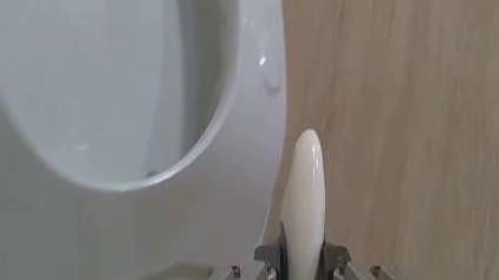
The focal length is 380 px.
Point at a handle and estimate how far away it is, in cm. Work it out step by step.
Position in the image: (303, 191)
Edge pixels: (282, 215), (325, 215)
Size in pixels = 325 - 282 = 43 px
True size ≈ 2.2 cm
Distance from the camera = focal length × true size / size in pixels = 380 × 2.2 / 43 = 19.4 cm
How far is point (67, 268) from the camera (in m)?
0.27
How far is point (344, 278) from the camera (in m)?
0.17
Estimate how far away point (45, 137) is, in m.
0.30
